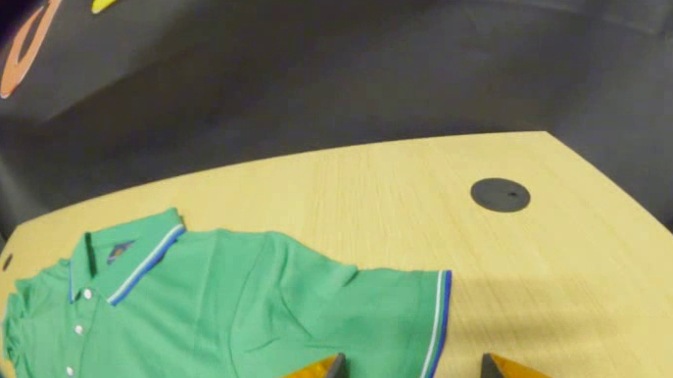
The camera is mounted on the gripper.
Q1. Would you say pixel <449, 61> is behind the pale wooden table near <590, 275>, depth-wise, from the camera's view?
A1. Yes

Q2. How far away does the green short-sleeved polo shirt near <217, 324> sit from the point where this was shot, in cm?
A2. 16.8

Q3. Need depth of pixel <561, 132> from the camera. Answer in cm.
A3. 33.3

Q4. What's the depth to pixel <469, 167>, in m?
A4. 0.285

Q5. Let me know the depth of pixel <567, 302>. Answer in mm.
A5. 135

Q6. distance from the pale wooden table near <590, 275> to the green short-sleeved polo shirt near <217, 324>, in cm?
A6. 24.2

